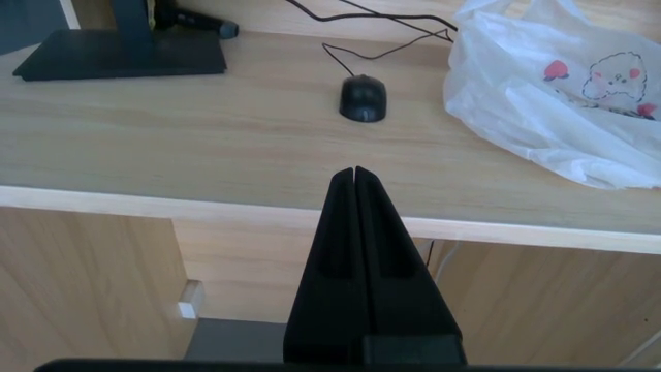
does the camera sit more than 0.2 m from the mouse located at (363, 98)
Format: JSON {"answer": true}
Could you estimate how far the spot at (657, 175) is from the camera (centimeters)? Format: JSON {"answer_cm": 25.9}
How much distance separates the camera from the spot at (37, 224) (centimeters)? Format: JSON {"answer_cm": 48.2}
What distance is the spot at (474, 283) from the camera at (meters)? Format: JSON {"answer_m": 0.722}
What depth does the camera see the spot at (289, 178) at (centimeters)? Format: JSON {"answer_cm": 27.1}
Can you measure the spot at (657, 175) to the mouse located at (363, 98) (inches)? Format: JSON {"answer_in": 10.1}
